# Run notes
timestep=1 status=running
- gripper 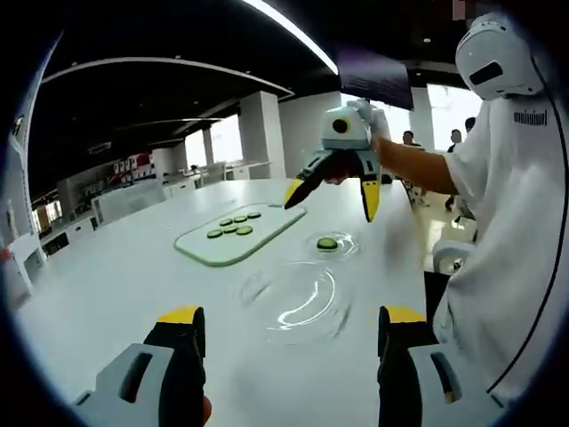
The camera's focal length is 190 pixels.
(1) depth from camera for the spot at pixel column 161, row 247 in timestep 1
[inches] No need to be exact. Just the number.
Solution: 13
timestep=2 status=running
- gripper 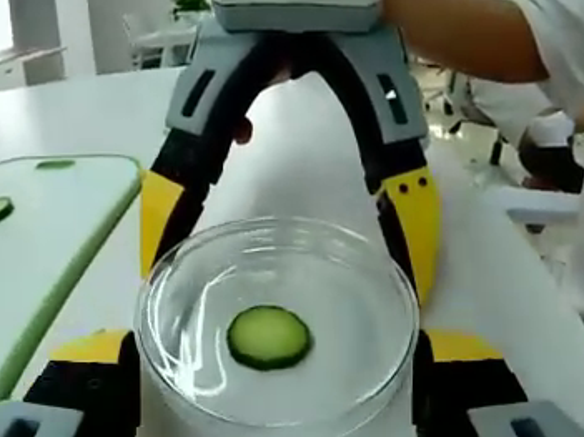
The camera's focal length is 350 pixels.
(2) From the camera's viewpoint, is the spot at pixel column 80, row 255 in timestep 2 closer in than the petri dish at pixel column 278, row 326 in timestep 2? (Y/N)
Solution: N
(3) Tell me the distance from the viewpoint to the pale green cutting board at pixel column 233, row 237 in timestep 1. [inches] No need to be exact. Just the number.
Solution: 13
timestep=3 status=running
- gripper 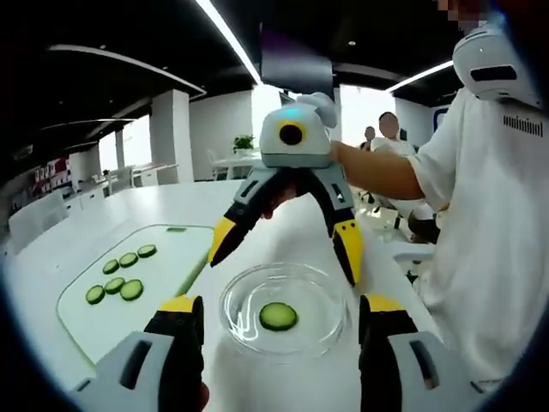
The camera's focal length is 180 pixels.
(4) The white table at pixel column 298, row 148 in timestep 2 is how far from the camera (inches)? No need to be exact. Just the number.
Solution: 11
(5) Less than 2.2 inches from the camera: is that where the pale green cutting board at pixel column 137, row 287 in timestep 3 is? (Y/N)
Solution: N
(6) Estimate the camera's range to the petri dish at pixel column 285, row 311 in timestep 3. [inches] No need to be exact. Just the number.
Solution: 5
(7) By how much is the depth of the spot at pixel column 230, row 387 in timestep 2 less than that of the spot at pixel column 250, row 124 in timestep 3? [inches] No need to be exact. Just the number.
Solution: 167
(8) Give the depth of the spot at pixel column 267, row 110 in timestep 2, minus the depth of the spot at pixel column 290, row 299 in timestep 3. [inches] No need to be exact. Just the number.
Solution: 9
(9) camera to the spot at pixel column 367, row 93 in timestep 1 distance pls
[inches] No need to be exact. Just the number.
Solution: 30
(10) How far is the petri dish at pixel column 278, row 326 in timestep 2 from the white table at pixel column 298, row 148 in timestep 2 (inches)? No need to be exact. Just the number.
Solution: 7
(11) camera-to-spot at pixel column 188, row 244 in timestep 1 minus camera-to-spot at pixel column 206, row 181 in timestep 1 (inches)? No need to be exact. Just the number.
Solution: -92
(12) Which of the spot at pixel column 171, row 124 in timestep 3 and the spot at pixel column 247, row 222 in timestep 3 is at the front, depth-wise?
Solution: spot at pixel column 247, row 222 in timestep 3
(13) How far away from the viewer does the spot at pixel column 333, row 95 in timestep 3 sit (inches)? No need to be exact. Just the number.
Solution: 38
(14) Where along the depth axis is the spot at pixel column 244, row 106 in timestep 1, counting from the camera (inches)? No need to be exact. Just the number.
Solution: 164
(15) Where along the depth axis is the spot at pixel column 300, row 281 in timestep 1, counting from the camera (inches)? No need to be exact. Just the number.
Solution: 8
